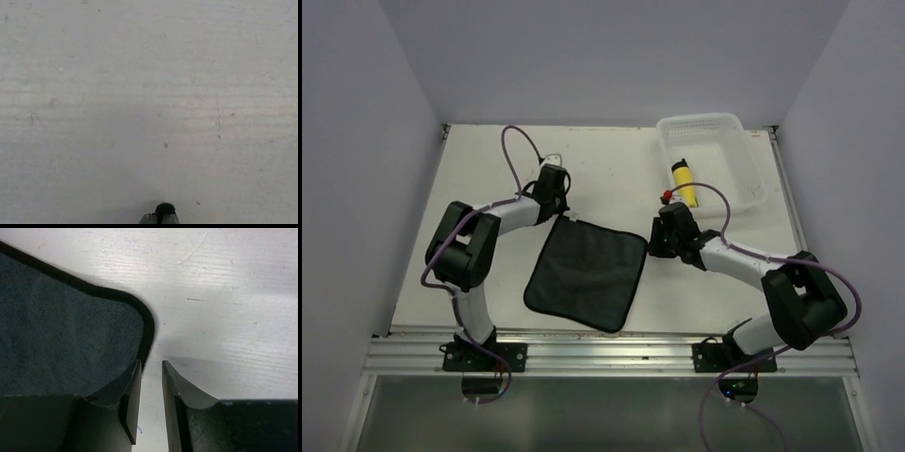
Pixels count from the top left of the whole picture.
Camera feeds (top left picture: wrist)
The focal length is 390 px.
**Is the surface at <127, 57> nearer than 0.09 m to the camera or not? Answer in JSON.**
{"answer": false}

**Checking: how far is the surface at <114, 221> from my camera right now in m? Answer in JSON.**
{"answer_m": 0.161}

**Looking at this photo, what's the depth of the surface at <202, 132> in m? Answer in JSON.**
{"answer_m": 0.164}

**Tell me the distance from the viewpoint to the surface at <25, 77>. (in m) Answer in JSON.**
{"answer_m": 0.164}

